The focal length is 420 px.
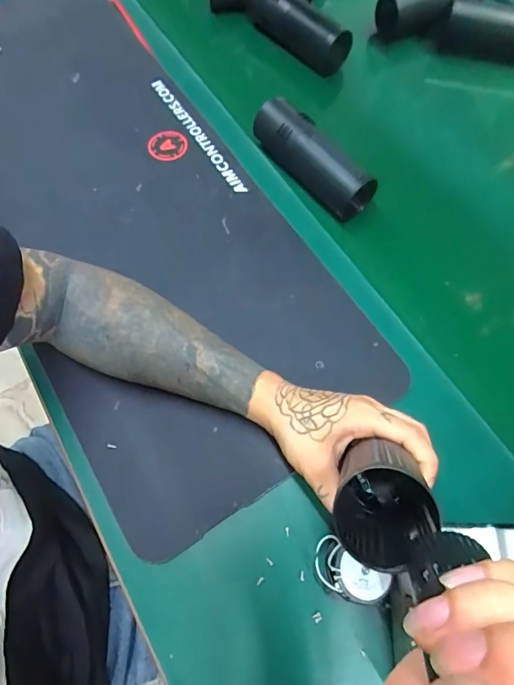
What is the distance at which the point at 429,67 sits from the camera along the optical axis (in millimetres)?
696

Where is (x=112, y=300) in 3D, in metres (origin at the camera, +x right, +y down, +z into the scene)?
(-0.121, -0.035, 0.355)

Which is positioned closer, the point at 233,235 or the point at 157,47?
the point at 233,235

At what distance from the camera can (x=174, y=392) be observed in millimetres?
380

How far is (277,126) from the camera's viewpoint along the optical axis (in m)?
0.52

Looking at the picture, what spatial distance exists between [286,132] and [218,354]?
30.9cm

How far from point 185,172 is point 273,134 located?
0.12 meters

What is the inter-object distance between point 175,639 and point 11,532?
151 millimetres

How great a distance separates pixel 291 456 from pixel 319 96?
2.112 ft

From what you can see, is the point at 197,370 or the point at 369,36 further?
the point at 369,36

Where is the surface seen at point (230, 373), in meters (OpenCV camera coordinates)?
(-0.022, 0.026, 0.350)

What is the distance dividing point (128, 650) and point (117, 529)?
164 mm

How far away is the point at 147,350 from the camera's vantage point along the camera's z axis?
0.35 m

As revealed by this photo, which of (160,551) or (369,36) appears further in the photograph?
(369,36)

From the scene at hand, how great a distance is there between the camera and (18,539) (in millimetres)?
296

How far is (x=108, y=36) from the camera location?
0.65 meters

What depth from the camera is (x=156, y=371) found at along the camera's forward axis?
14.30 inches

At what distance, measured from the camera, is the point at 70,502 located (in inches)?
16.94

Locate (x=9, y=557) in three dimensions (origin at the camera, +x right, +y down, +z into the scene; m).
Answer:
(-0.173, 0.151, 0.296)

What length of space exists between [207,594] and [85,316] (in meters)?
0.25

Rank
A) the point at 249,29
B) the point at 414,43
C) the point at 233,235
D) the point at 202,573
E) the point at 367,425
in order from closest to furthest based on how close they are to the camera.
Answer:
the point at 367,425, the point at 202,573, the point at 233,235, the point at 414,43, the point at 249,29

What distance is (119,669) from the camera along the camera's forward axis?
41.0 cm

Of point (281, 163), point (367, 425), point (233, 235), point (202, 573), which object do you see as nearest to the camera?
point (367, 425)
